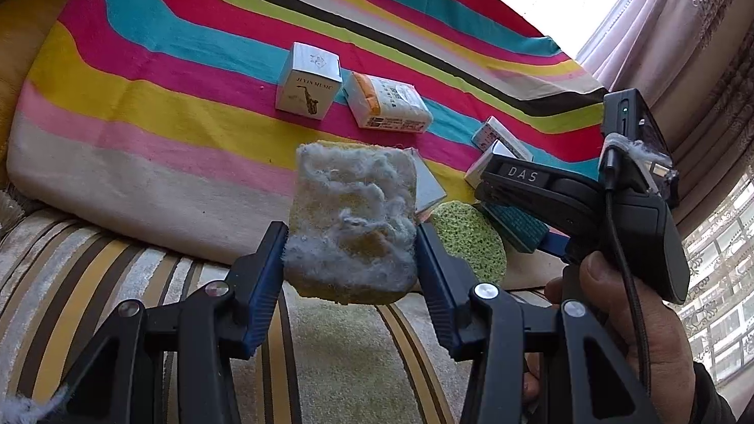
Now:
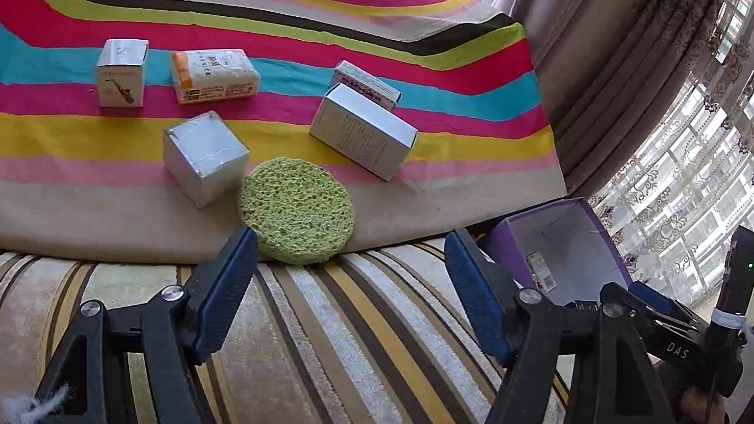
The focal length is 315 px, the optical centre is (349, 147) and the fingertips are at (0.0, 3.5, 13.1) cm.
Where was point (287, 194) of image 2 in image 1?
[463, 236]
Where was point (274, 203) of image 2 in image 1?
[455, 242]
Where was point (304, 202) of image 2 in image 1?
[475, 244]
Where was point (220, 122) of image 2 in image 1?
[420, 159]
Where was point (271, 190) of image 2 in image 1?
[452, 230]
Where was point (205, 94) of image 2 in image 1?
[386, 123]
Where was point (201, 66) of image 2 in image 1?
[386, 96]
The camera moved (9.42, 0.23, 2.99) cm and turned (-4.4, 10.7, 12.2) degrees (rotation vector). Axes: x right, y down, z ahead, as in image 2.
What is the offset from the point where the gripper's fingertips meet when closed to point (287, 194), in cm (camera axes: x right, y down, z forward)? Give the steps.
Same point in image 1: (463, 236)
Lens distortion: too large to triangulate
Estimated depth ≈ 20.2 cm
Right of the camera ≈ -4.1 cm
Down from the camera ≈ 3.1 cm
From the fingertips = (right, down, depth) − fingertips = (-4.1, 3.1, 20.2) − (0.0, 3.5, 13.1) = (-4.1, -0.4, 7.1) cm
Between the fingers? no
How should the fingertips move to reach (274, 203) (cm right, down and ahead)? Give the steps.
Same point in image 1: (455, 242)
Lens distortion: too large to triangulate
Estimated depth ≈ 19.4 cm
Right of the camera ≈ -4.8 cm
Down from the camera ≈ 3.6 cm
From the fingertips = (right, down, depth) − fingertips = (-4.8, 3.6, 19.4) − (0.0, 3.5, 13.1) = (-4.8, 0.1, 6.3) cm
Between the fingers? no
